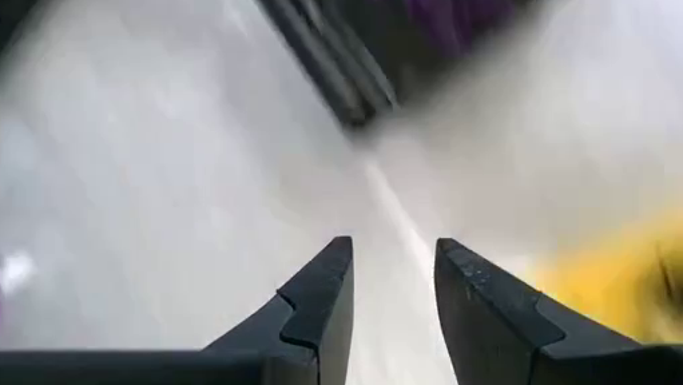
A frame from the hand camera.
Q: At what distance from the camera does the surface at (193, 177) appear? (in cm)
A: That's 28.8 centimetres.
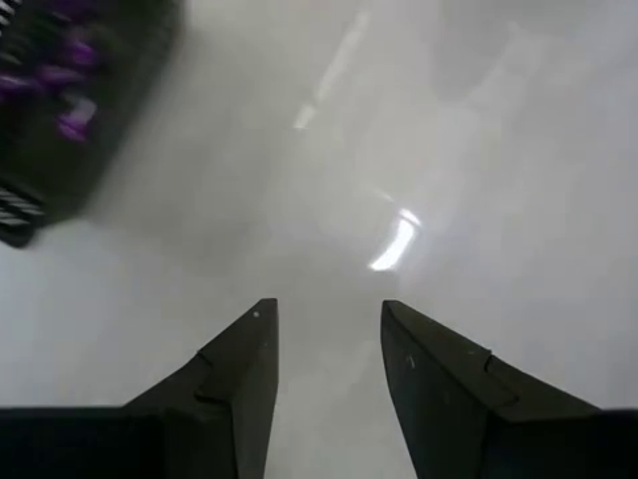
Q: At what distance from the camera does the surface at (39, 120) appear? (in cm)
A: That's 22.5 centimetres.
